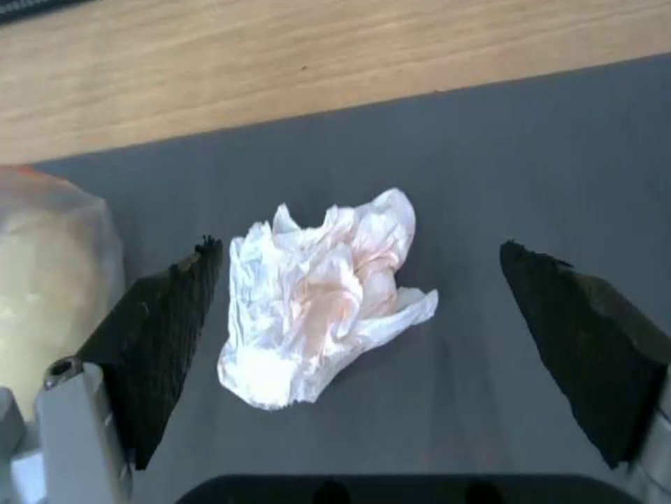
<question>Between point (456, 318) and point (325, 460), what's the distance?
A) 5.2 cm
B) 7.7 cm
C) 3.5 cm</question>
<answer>B</answer>
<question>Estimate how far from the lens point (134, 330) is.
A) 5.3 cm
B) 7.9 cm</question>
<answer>B</answer>
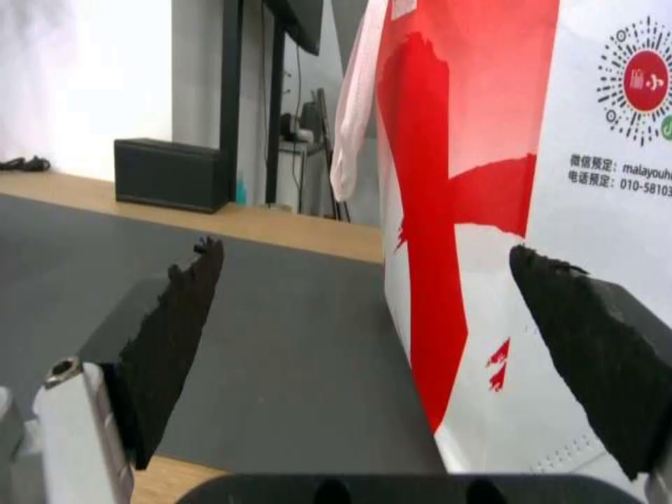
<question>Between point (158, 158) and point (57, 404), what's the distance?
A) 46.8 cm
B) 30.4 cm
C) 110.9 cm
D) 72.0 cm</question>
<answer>D</answer>
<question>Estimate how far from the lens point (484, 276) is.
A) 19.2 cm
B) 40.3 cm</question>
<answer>A</answer>
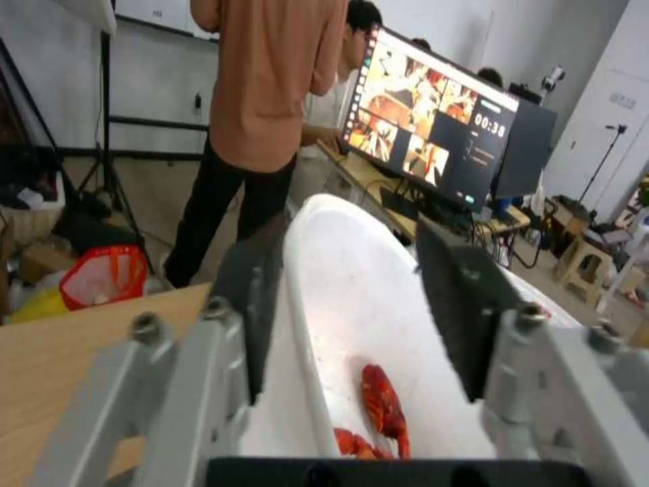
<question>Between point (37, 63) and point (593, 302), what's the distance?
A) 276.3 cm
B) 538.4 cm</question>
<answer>B</answer>
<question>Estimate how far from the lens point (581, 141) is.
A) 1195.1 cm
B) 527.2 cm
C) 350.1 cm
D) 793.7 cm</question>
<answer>B</answer>
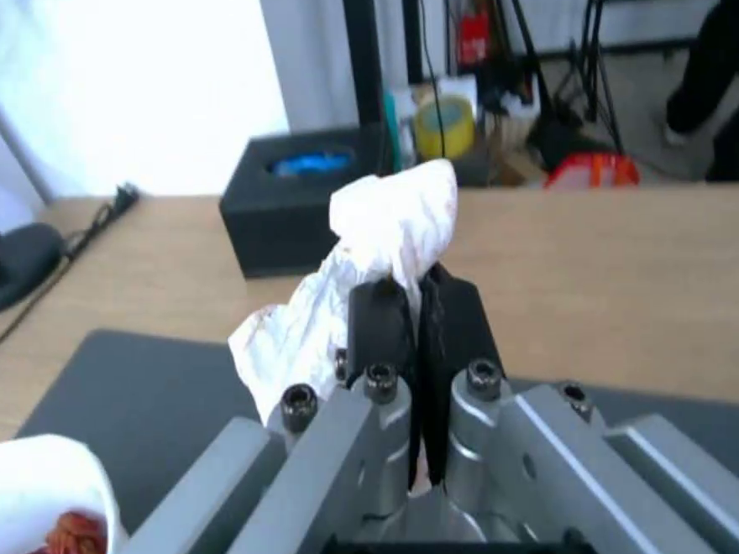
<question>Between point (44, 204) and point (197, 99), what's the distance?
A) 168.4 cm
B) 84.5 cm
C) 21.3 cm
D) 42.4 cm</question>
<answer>D</answer>
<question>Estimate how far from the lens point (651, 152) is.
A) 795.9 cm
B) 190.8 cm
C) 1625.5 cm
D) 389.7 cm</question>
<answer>B</answer>
